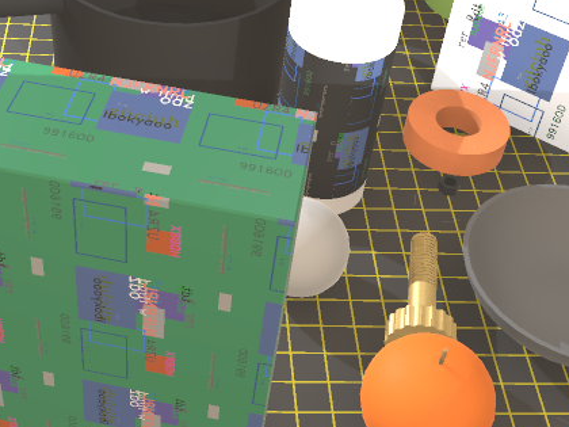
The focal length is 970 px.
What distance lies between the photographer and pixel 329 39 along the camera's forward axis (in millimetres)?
524

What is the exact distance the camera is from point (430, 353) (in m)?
0.472

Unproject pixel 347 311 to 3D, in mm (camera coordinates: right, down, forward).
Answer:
(36, 56, 564)

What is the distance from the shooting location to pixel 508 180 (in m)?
0.660

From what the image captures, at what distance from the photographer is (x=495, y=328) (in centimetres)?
56.7

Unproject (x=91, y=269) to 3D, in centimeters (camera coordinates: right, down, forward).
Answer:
(-6.9, 2.0, 34.4)

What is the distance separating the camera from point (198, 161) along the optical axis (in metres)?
0.329

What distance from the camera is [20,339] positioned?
1.249 ft

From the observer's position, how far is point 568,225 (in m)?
0.608

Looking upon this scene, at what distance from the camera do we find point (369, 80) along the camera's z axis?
0.546m

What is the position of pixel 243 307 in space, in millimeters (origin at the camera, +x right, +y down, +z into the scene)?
(-15, 33, 346)

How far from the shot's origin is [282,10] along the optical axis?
0.627 meters
